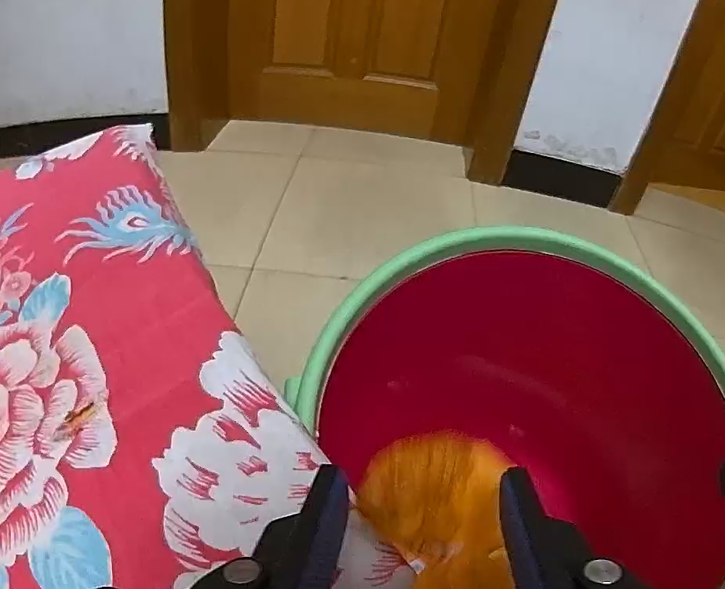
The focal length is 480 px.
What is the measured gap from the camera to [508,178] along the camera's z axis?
1.319 m

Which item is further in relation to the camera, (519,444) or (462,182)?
(462,182)

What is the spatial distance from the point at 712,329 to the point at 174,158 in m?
1.585

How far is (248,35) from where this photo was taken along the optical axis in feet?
4.281

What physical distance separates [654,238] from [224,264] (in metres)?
1.211

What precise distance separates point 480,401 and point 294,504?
242 mm

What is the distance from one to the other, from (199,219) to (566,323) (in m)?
1.031

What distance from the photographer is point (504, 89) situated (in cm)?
114.1

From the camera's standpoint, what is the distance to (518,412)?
14.26 inches

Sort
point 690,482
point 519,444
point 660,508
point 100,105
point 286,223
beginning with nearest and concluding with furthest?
1. point 690,482
2. point 660,508
3. point 519,444
4. point 286,223
5. point 100,105

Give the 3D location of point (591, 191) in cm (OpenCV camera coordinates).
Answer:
(66.6, -32.3, 130.6)

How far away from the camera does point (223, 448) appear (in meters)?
0.156

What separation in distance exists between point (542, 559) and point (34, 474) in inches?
6.67

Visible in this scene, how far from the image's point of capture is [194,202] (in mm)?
1197

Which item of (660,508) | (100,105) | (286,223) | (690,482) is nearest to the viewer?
(690,482)

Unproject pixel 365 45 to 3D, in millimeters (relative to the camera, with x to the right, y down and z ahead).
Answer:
(-13, -742, 1305)

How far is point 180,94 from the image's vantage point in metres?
1.234

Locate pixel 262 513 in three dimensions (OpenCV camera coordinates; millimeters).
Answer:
(-34, 68, 141)

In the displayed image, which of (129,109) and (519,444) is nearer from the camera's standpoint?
(519,444)

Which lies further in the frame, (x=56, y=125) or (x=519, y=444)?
(x=56, y=125)

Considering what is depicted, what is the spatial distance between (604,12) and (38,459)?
1304 millimetres

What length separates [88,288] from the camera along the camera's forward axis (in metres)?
0.206

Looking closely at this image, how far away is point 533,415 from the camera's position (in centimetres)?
36.1
